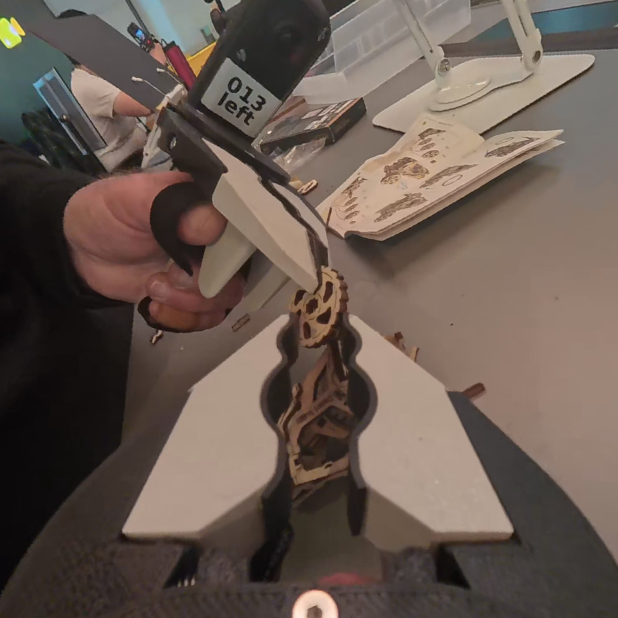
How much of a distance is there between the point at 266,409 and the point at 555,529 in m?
0.06

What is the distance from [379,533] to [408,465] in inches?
0.54

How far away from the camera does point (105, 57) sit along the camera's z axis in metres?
1.09

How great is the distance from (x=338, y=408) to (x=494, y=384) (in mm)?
87

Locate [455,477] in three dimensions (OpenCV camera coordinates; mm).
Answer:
(28, 33, 68)

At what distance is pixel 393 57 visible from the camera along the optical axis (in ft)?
2.29

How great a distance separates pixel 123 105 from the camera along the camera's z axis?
2.08 metres

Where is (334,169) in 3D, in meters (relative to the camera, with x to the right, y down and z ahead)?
(0.035, -0.172, 0.511)

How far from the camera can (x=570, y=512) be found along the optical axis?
61mm

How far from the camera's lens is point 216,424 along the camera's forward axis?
82mm

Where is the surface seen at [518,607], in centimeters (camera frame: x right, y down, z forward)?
(3.0, 4.3, 4.8)

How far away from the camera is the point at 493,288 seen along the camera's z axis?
236mm

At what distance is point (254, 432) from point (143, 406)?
26.5 centimetres

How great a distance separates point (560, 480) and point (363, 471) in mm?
122

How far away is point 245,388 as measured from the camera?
9.3 cm

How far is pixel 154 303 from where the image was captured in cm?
23.6

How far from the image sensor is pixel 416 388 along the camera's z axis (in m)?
0.09

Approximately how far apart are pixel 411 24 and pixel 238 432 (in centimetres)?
57.6
